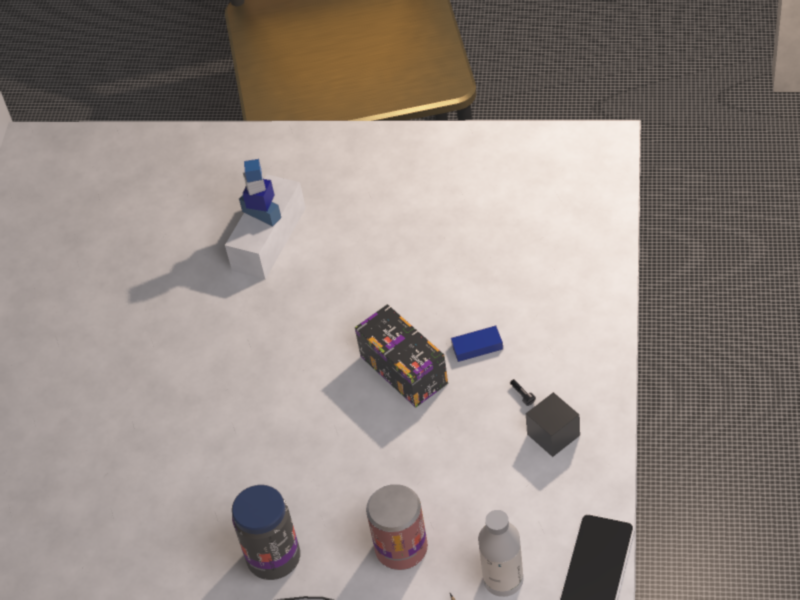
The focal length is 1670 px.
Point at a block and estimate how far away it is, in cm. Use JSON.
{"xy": [553, 424], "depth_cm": 235.7}
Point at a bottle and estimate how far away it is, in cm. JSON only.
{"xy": [500, 555], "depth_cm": 217.2}
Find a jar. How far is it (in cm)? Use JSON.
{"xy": [265, 532], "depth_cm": 221.2}
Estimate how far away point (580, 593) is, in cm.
223.7
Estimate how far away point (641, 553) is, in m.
2.99
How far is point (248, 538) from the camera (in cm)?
222.0
